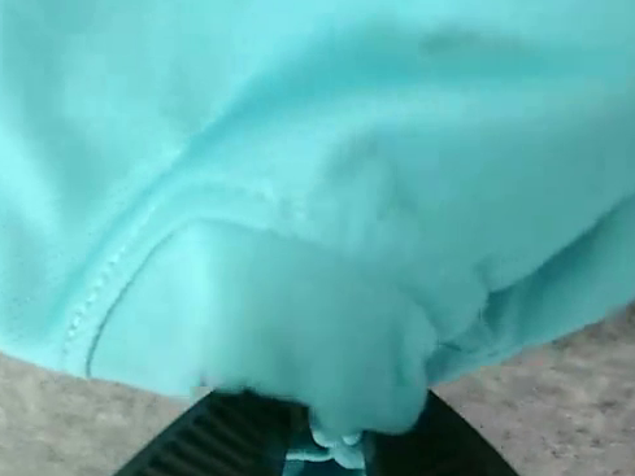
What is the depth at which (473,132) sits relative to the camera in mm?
84

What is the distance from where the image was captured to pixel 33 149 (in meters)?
0.103

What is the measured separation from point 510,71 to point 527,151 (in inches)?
0.45

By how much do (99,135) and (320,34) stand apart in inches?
1.63

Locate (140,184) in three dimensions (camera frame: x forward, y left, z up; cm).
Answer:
(10.3, 3.0, 0.9)

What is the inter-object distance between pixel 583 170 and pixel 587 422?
0.227ft

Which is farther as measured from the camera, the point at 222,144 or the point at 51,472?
the point at 51,472

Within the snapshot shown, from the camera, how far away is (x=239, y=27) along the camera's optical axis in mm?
87

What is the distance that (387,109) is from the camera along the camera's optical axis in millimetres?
86

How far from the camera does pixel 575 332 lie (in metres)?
0.110

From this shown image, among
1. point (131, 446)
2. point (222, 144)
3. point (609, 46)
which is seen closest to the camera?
point (609, 46)

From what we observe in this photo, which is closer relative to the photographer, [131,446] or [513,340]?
[513,340]

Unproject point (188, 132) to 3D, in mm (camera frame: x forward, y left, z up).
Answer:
(98, 21, 17)

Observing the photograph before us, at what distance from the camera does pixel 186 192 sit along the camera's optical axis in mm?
100

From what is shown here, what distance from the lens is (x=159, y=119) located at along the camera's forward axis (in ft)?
0.320

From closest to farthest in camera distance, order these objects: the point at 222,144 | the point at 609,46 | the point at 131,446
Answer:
the point at 609,46, the point at 222,144, the point at 131,446

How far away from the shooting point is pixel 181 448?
95 millimetres

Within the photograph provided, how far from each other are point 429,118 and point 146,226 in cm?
5.2

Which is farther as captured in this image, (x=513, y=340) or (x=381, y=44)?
(x=513, y=340)

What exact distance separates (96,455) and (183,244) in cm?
9.7

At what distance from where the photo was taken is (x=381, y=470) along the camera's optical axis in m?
0.093

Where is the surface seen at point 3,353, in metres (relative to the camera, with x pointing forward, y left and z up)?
(0.147, 0.075, -0.028)

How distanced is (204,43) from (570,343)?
8.6cm
